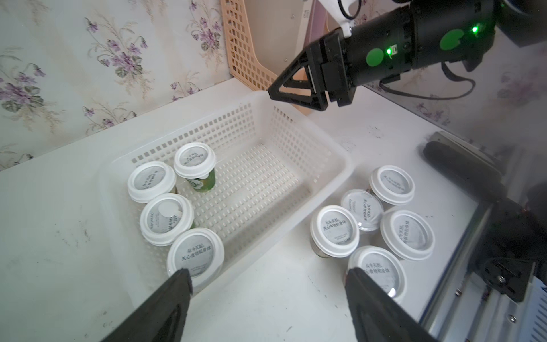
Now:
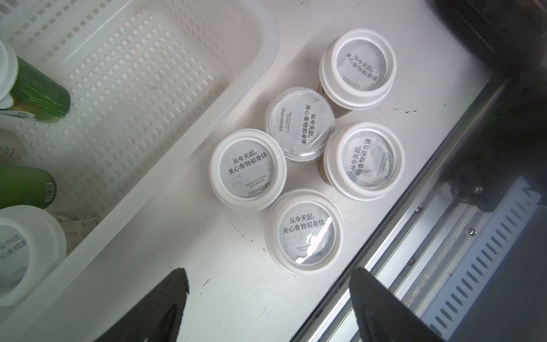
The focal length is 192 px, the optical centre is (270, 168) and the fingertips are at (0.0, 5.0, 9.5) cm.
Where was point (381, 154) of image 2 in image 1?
[417, 231]
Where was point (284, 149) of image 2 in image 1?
[356, 220]
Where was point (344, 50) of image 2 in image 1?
[382, 173]
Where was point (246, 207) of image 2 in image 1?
[337, 250]
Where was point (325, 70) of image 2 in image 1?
[373, 181]
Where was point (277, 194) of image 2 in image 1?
[355, 246]
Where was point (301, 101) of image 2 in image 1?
[360, 196]
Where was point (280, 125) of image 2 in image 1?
[350, 208]
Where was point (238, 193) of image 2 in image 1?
[331, 241]
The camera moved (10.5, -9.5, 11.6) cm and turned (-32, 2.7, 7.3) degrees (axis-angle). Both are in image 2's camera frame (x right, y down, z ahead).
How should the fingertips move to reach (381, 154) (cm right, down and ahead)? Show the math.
Match in image 1: (417, 231)
Lens distortion: small, but non-square pixels can throw off triangulation
Depth by eye: about 17.9 cm
Right of the camera = (x - centre x) * depth / focal length = (381 - 270) * 17.9 / 192 = 10.3 cm
Down from the camera = (y - centre y) * depth / focal length = (154 - 168) * 17.9 / 192 = -1.3 cm
From the fingertips = (right, down, depth) - fingertips = (10.3, -1.3, 17.9) - (0.0, 5.0, 9.5) = (10.3, -6.3, 8.4) cm
Would the fingertips close on that exact spot? no
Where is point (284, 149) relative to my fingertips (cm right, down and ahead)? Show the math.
Match in image 1: (356, 220)
Lens distortion: small
With the camera's turn undone = (356, 220) rotated by (32, -2.7, -7.3) degrees = (346, 99)
Shift in x = 346 - 284 = 62 px
Pixels from centre = 346 - 270 = 76 px
Depth = (focal length * move right - pixels from centre * move ahead) / shift = (192 * 10.5 - 76 * 11.6) / 62 = (2016 - 881.6) / 62 = 1134.4 / 62 = 18.3 cm
Right of the camera = (x - centre x) * depth / focal length = (284 - 270) * 18.3 / 192 = 1.3 cm
Down from the camera = (y - centre y) * depth / focal length = (149 - 168) * 18.3 / 192 = -1.8 cm
From the fingertips = (right, down, depth) - fingertips = (1.3, -1.8, 18.3) - (0.0, 5.0, 9.5) = (1.3, -6.8, 8.8) cm
Would the fingertips close on that exact spot? no
